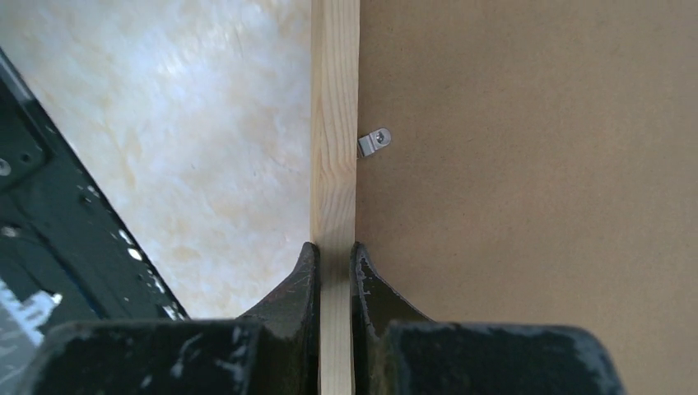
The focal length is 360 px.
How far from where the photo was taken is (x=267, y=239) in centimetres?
29.9

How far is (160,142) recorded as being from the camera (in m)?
0.287

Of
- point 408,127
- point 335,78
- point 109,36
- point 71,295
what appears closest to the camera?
point 335,78

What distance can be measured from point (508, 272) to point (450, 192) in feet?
0.185

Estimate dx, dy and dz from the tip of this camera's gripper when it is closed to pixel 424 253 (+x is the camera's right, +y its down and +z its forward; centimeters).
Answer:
(4.0, 0.6, 2.3)

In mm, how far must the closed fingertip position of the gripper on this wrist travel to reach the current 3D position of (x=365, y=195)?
28

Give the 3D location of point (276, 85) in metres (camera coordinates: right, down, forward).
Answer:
(-0.057, -0.089, 0.278)

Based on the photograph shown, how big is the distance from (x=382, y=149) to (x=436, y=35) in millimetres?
55

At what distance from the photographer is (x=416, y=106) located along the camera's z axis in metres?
0.159

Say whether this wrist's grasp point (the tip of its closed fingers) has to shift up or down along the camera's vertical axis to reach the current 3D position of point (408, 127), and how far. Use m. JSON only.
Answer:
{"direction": "up", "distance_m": 0.053}

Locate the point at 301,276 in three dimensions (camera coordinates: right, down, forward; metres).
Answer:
(-0.014, 0.022, 0.103)

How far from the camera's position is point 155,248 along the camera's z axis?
0.990 ft

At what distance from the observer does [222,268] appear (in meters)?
0.304

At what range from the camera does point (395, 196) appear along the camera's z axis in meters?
0.164

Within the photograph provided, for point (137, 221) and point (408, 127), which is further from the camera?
point (137, 221)

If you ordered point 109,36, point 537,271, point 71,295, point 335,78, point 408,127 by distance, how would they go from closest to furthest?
point 335,78
point 408,127
point 537,271
point 109,36
point 71,295

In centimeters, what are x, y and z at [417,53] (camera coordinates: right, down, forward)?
(3.0, -6.5, 15.6)

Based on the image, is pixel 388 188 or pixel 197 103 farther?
pixel 197 103

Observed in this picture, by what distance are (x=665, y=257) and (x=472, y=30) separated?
170 millimetres

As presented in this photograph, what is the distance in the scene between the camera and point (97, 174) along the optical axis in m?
0.291

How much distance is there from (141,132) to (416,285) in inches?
9.79

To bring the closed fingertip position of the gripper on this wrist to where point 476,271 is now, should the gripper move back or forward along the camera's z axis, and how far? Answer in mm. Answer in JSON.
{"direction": "forward", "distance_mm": 32}

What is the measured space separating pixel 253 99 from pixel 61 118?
0.158m

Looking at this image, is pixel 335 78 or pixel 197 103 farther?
pixel 197 103

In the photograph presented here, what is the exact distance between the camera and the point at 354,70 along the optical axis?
5.15 inches

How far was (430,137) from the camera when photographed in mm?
163

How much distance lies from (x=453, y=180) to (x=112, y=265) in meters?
0.294
